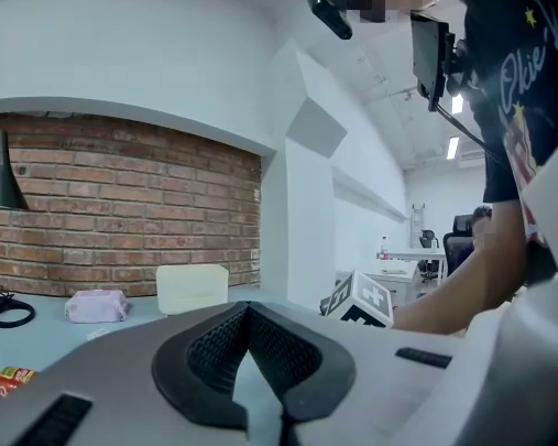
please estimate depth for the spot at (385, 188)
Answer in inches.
90 in.

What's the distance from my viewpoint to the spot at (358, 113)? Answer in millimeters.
Close to 1930 mm.

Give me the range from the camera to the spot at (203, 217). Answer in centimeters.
Its depth is about 63 cm.

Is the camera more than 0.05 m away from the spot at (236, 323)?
Yes

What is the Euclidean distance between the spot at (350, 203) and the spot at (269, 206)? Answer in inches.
45 in or so.

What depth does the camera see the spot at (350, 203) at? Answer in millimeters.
I'd estimate 1650 mm.

